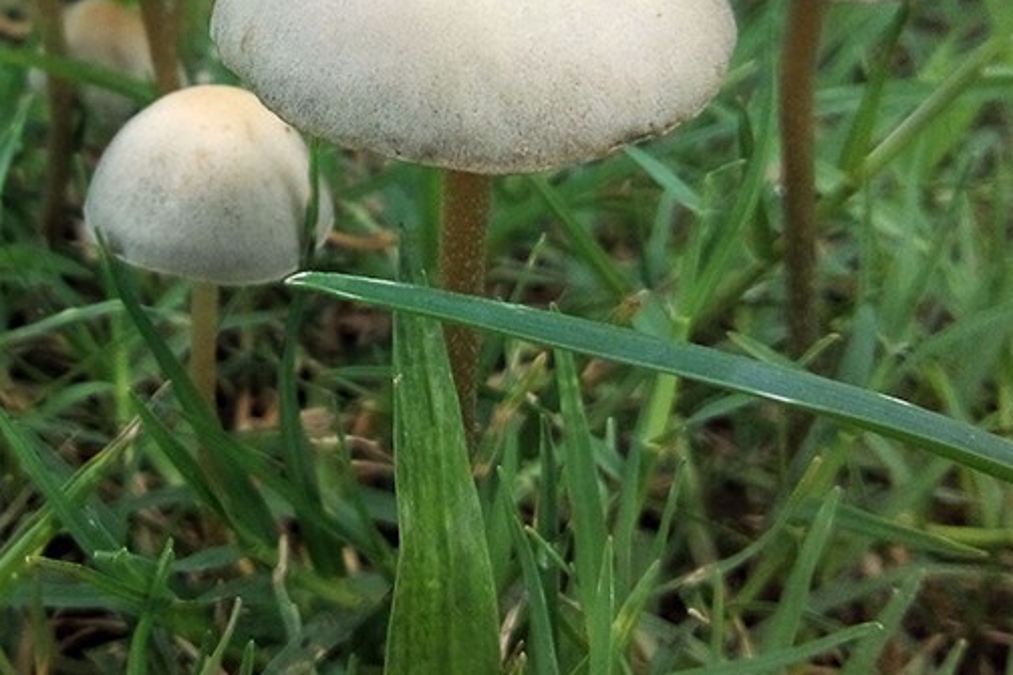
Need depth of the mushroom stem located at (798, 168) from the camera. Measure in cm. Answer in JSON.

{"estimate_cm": 15.4}

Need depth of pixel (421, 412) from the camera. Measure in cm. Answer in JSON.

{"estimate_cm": 12.4}

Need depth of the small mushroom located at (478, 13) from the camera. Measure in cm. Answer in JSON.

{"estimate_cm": 11.8}

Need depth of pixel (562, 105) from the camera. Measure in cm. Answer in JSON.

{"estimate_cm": 11.8}

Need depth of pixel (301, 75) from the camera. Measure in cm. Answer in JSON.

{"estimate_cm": 11.9}

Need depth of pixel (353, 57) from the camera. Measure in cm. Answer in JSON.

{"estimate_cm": 11.8}

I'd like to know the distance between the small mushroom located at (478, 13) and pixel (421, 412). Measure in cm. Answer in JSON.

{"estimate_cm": 2.5}

